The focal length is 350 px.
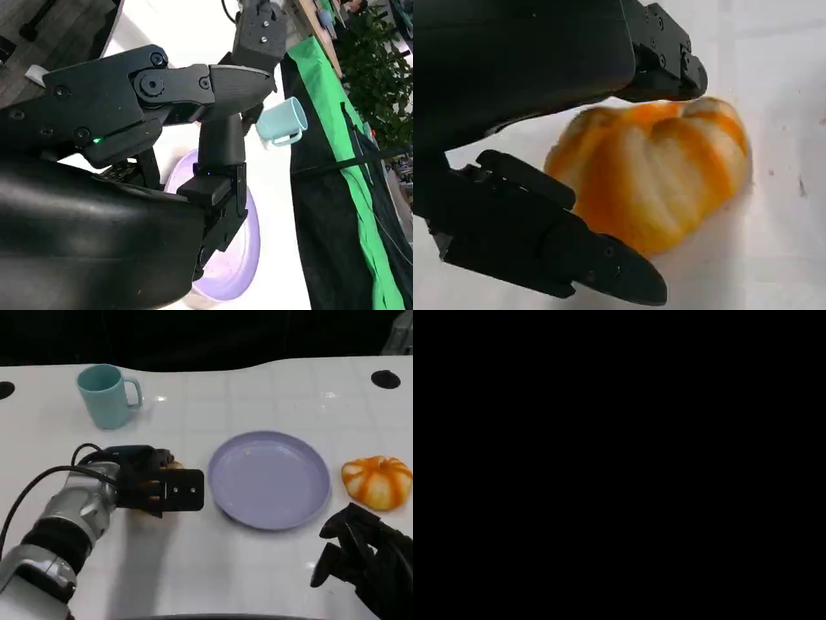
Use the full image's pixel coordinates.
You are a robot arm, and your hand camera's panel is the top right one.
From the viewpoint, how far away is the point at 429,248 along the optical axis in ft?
0.72

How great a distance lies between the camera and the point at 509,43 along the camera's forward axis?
0.07 meters

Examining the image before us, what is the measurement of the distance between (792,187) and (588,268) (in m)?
0.12

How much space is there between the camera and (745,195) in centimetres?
17.5

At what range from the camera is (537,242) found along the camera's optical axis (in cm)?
9.1

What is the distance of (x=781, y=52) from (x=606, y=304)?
20.0 centimetres

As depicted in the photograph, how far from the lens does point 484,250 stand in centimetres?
8.3

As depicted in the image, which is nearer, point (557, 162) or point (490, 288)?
point (557, 162)

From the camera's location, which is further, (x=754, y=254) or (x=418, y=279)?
(x=418, y=279)

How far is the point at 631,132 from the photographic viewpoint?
0.15 m

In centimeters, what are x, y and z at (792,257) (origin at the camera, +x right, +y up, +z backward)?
(7.7, -4.6, -14.7)

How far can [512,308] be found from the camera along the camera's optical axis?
0.17 meters

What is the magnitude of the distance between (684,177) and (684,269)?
45 millimetres

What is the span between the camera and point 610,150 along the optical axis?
0.487ft

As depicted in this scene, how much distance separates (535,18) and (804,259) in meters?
0.14

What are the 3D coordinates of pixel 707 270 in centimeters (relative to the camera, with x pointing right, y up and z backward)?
(4.1, -5.4, -15.6)
